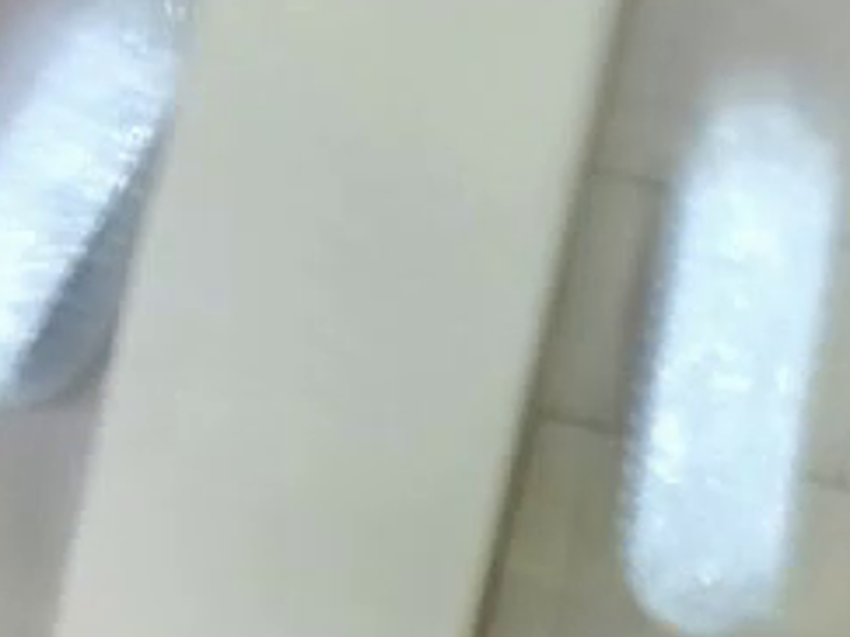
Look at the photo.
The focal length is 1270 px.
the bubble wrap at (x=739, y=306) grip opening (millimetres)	54
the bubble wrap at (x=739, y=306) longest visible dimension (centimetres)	17.5
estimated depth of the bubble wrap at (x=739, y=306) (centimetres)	39.6
